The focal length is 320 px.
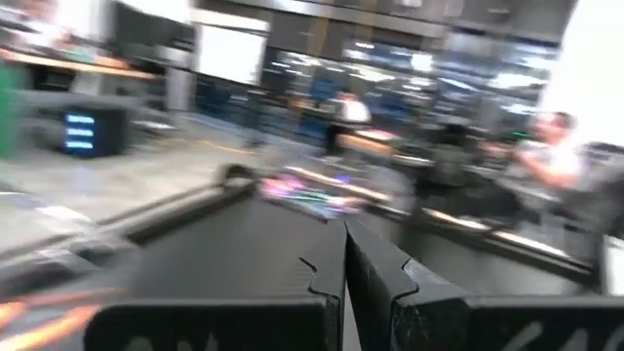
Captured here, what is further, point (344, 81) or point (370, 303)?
point (344, 81)

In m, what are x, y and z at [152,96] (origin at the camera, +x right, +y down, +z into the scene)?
(-1.967, -0.998, 3.794)

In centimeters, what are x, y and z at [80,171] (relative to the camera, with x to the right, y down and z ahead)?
(-187.0, -6.0, 249.0)

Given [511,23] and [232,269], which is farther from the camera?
[511,23]

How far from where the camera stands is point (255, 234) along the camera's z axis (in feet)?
1.701

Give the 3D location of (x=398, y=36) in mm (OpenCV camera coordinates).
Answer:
(930, -1593, 3526)

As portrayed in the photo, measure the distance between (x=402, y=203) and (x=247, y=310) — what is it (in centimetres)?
79.7

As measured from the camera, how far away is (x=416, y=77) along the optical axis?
3.538 m

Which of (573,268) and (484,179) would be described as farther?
(573,268)

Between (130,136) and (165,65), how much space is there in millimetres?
1217

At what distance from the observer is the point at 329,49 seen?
3732 millimetres

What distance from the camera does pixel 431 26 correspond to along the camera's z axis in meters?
3.424

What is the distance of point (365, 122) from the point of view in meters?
3.657

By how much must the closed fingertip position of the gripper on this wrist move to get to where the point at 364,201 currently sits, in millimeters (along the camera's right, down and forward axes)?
(105, 35, 638)

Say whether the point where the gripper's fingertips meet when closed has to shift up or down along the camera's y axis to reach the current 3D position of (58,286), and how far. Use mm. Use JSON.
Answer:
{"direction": "down", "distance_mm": 91}

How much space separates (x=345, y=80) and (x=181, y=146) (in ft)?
6.954

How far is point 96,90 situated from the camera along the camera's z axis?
3.025 meters

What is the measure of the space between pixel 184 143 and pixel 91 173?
1.491 metres

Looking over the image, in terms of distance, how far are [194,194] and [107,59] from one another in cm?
167.0

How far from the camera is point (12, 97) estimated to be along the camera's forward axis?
2296 millimetres

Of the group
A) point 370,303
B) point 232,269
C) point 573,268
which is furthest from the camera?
point 573,268

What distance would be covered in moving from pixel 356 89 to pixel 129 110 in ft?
7.881

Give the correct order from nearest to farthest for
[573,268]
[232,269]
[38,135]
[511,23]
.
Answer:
[232,269] < [573,268] < [38,135] < [511,23]

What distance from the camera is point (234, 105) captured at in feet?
13.969

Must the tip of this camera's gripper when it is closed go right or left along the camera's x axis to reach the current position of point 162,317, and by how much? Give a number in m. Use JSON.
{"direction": "left", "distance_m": 0.027}

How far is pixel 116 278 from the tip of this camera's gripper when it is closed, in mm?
346

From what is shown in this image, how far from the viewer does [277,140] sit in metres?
4.095
